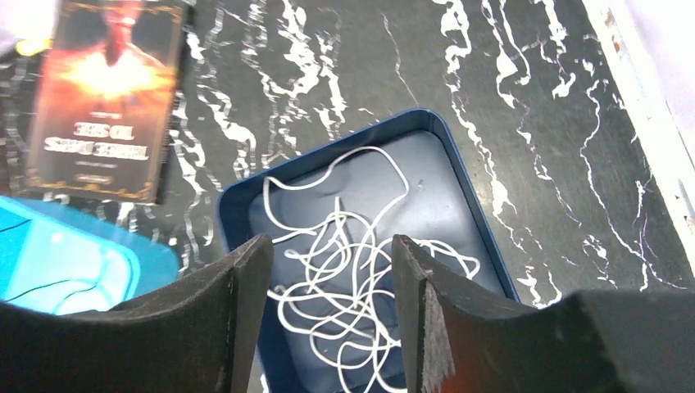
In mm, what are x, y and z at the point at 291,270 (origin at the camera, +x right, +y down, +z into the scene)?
(-50, 62, 311)

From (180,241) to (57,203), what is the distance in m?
0.15

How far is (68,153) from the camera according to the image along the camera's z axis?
360mm

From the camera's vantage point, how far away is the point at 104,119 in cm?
35.9

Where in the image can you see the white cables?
(344, 270)

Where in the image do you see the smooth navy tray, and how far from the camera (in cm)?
(434, 205), 29.3 cm

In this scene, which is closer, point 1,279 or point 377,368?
point 377,368

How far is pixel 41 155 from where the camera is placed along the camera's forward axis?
1.182 ft

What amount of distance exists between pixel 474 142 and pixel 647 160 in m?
0.13

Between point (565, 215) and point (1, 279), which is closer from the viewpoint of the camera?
point (565, 215)

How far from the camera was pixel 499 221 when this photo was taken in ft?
0.93

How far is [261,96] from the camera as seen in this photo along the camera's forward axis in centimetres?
33.8

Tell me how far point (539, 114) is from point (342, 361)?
0.848 feet

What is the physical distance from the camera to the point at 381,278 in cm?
29.4

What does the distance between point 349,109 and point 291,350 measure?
215 mm

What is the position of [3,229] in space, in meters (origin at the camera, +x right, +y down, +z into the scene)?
(-0.341, 0.029, 0.348)

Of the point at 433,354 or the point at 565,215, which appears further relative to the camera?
the point at 565,215

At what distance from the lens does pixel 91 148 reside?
35.8cm

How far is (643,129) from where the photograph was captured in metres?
0.27
